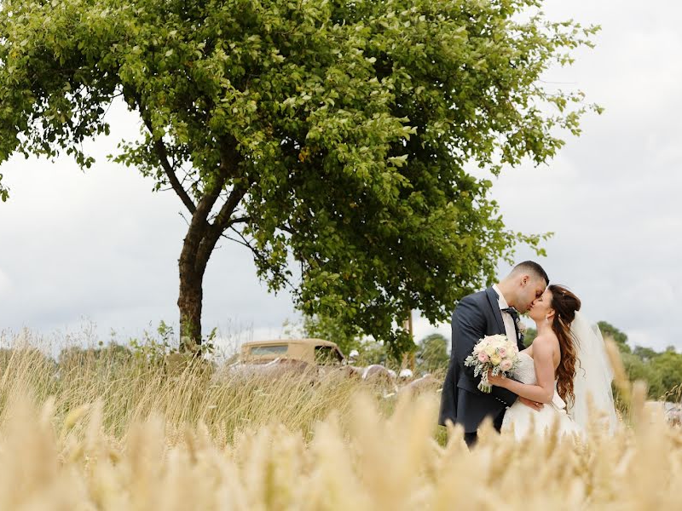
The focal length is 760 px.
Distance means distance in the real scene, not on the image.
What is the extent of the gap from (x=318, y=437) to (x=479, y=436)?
2.84 ft

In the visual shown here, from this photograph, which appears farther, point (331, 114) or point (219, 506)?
point (331, 114)

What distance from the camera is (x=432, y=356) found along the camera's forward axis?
18.7m

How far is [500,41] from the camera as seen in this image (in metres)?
15.2

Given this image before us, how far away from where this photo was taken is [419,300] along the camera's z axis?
15.8 meters

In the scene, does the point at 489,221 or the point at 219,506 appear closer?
the point at 219,506

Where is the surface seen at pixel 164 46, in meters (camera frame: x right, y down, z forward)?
(-2.94, -3.50, 12.67)

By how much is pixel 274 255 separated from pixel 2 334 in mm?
4691

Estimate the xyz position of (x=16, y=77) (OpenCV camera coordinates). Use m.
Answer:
(-5.53, -3.03, 12.90)

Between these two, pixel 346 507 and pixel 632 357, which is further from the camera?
pixel 632 357

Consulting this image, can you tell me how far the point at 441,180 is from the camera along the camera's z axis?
15.4 meters

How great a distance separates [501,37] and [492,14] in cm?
84

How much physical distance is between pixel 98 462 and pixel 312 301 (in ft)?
39.2

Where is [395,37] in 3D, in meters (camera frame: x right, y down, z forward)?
(0.98, -3.95, 13.76)

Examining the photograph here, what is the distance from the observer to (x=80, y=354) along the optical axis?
10.9 metres

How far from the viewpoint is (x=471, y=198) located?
15553 mm

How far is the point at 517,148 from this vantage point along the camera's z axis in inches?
608

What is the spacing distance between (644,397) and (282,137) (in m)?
13.4

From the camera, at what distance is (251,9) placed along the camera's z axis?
1240 cm

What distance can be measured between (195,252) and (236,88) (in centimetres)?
421

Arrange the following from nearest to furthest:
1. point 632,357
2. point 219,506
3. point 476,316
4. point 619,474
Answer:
point 219,506
point 619,474
point 476,316
point 632,357

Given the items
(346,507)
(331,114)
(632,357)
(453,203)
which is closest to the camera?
(346,507)

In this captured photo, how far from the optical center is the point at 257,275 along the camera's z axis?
1702 cm
